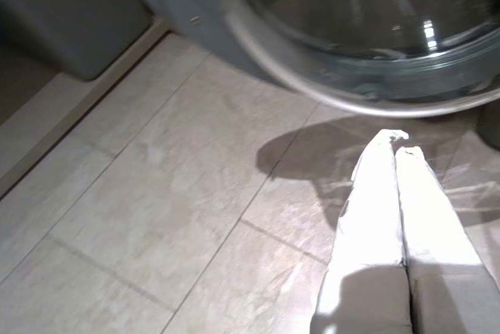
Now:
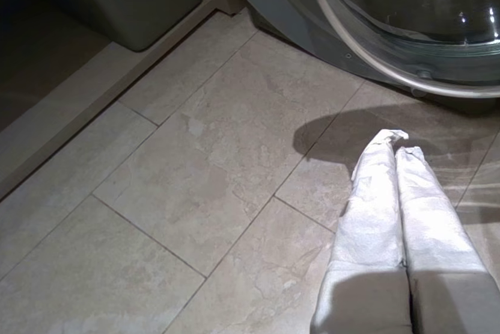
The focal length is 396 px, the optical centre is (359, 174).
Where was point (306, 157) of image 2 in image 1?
[270, 177]
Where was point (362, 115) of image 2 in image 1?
[324, 129]
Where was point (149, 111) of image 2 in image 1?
[104, 141]
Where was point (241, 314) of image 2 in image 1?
out of view
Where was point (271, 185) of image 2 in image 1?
[236, 208]
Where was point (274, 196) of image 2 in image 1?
[241, 219]
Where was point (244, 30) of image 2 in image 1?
[199, 51]
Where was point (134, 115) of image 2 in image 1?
[88, 147]
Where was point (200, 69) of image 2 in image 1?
[155, 94]
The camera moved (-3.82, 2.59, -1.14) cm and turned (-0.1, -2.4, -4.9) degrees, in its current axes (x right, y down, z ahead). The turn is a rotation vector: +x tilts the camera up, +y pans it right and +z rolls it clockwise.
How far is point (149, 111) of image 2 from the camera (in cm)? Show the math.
In image 1: (104, 141)
Lens distortion: small
Corrected for the turn = (104, 141) rotated by (0.1, 2.4, 4.9) degrees = (130, 121)
Shift in x = 130 − 149 = -19 px
Pixels from centre = 130 − 359 = -229 px
Depth = (focal length × move right − pixels from centre × move ahead) / shift = (396 × (-3.82) − (-229) × (-1.14)) / (-19) = (-1512.72 − 261.06) / (-19) = -1773.78 / (-19) = 93.4 cm
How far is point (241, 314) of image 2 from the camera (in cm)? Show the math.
In image 1: out of view, so can't triangulate
Depth ≈ 71.2 cm
